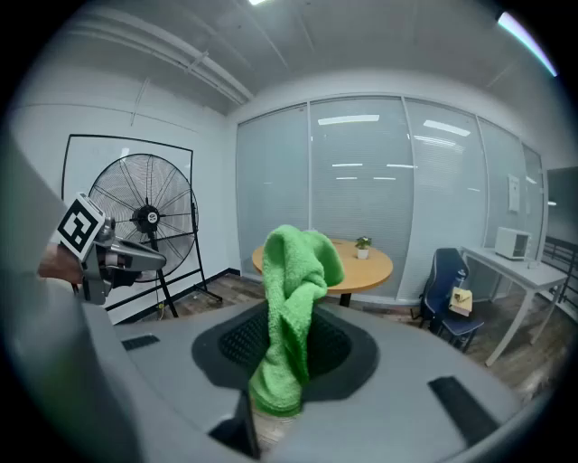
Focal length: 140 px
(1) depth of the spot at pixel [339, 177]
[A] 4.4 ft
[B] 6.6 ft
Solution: A
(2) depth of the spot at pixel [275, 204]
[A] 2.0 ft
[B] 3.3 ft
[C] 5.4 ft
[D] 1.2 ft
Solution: C
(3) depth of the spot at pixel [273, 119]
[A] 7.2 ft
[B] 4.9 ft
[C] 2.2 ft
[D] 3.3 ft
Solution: B
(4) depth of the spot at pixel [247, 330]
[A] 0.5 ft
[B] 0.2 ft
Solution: B
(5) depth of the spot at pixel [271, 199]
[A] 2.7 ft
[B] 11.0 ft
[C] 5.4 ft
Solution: C
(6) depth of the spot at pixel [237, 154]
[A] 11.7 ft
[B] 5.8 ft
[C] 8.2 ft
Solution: B
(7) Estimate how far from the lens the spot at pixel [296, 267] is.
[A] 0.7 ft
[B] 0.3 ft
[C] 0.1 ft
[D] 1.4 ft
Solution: B
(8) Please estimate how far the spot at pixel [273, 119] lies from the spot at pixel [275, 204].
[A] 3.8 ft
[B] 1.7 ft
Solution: A
